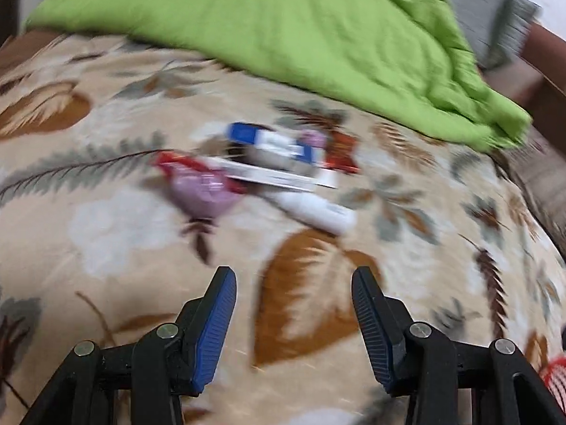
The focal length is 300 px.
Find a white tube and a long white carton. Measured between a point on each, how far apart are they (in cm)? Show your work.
White tube: pixel (318, 211), depth ≈ 29.2 cm
Long white carton: pixel (277, 176), depth ≈ 28.0 cm
Offset in the image plane ≈ 5.3 cm
Depth offset = 29.2 - 28.0 = 1.2 cm
Distance = √(offset in the image plane² + depth offset²) = √(5.3² + 1.2²) = 5.4 cm
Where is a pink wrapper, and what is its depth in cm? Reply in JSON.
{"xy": [200, 194], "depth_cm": 22.9}
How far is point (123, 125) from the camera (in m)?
0.29
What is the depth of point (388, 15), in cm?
61.4
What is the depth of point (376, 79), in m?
0.59
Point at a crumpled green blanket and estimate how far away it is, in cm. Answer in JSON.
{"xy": [277, 3], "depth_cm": 48.7}
